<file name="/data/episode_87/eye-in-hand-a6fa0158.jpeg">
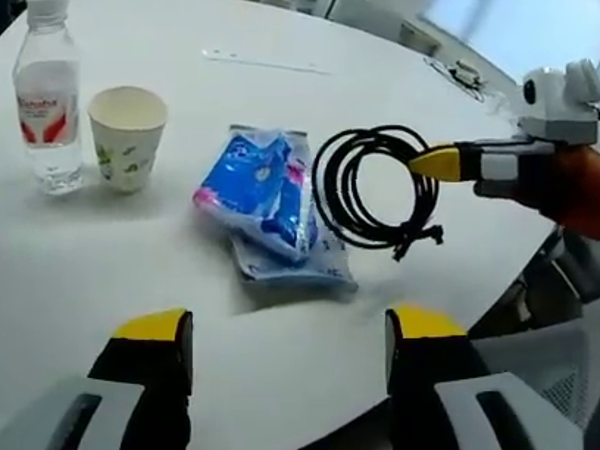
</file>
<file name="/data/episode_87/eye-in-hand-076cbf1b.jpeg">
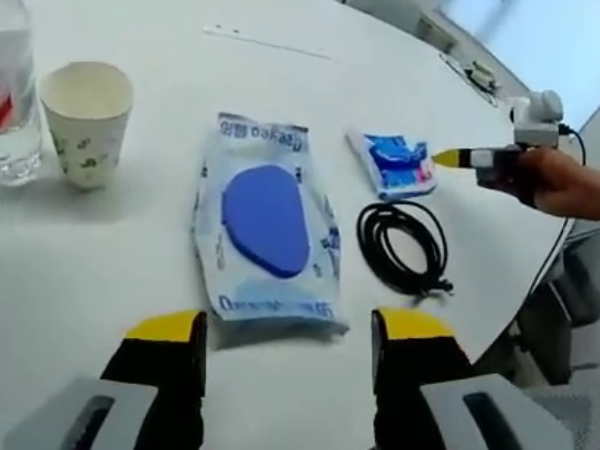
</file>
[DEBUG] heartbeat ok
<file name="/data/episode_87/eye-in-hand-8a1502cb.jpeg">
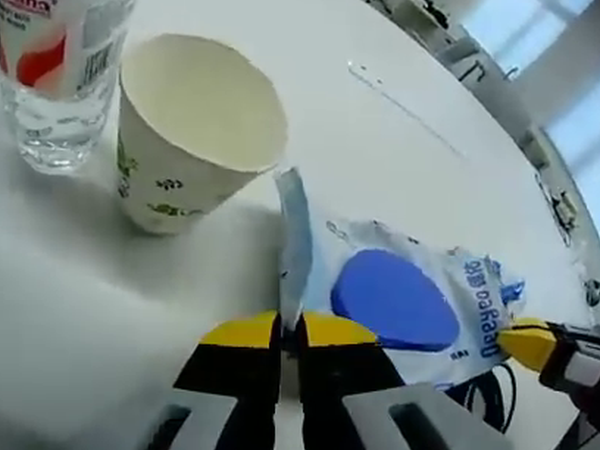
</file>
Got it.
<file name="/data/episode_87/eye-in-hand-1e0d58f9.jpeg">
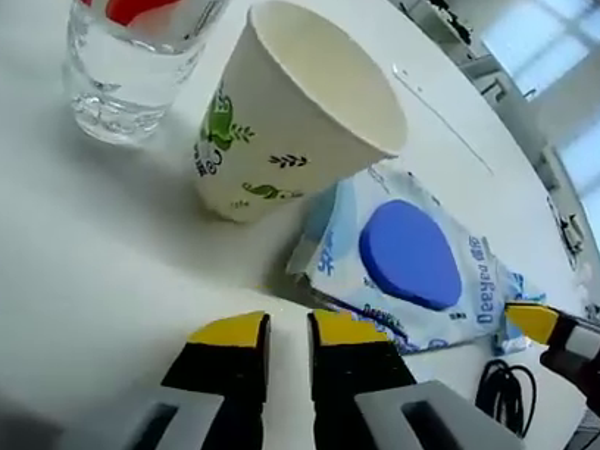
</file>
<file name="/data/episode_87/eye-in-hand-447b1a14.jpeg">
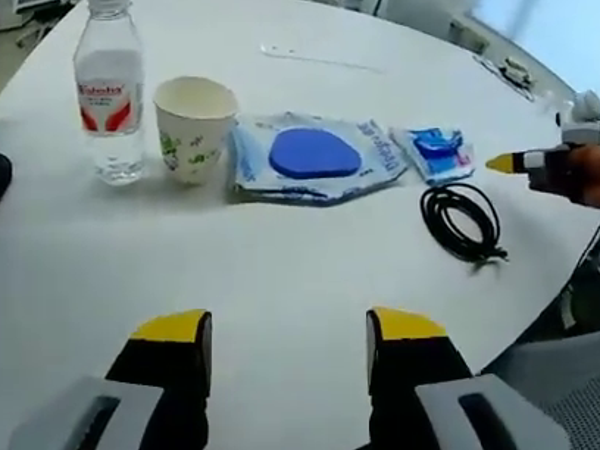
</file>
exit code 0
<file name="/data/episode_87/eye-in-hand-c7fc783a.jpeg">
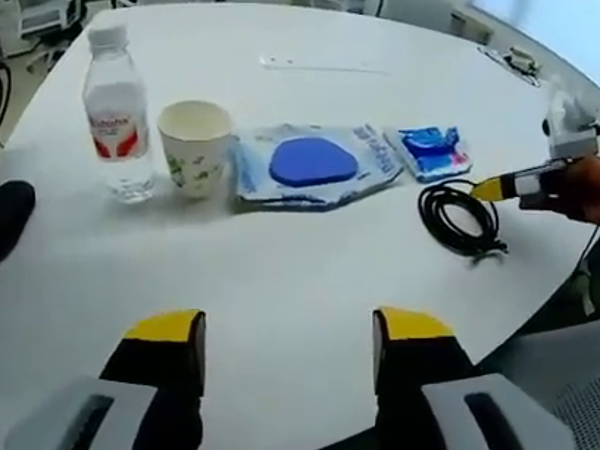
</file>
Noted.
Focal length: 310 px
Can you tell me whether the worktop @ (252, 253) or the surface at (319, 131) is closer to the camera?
The worktop @ (252, 253).
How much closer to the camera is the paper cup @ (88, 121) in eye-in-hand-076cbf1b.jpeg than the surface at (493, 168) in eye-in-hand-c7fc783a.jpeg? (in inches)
12.1 inches.
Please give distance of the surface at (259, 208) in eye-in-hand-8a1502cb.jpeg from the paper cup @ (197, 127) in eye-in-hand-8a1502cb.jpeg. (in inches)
Approx. 4.1 inches.
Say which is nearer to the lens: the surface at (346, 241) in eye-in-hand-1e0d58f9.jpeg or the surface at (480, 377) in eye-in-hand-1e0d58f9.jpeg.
The surface at (346, 241) in eye-in-hand-1e0d58f9.jpeg.
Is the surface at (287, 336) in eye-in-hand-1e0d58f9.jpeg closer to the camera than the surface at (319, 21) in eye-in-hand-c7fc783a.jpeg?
Yes.
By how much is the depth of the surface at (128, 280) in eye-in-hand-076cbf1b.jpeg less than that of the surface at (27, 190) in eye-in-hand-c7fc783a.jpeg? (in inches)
1.8 inches.
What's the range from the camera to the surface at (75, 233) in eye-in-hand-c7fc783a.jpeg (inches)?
Approx. 9.6 inches.
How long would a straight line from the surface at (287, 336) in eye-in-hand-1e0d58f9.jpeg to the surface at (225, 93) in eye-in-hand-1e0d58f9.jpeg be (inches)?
Approx. 4.1 inches.
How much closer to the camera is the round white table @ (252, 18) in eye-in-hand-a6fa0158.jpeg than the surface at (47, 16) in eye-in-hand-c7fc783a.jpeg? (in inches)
27.0 inches.
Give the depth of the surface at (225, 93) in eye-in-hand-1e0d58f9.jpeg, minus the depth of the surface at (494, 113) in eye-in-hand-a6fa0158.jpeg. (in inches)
-45.0 inches.
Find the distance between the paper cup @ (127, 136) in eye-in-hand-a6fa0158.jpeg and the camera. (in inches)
Approx. 7.9 inches.
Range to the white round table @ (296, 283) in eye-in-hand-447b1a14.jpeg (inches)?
Approx. 9.5 inches.
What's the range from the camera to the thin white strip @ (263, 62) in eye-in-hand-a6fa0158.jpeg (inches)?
Approx. 21.8 inches.
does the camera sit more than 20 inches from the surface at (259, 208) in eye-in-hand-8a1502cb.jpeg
No.
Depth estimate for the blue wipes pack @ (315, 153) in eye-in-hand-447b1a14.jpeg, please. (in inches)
Approx. 12.9 inches.
